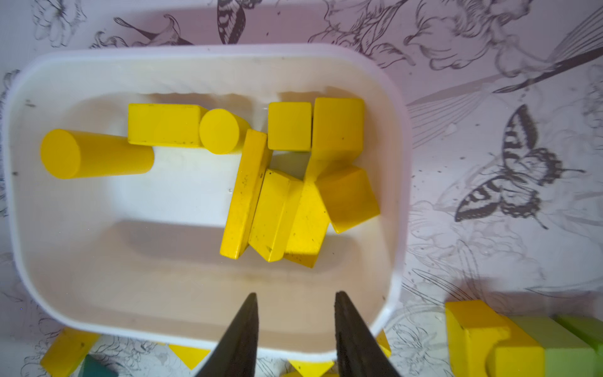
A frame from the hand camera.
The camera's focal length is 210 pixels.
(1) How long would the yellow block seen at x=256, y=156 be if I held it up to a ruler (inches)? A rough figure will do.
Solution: ~4 inches.
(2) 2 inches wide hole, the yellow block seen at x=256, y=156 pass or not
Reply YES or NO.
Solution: YES.
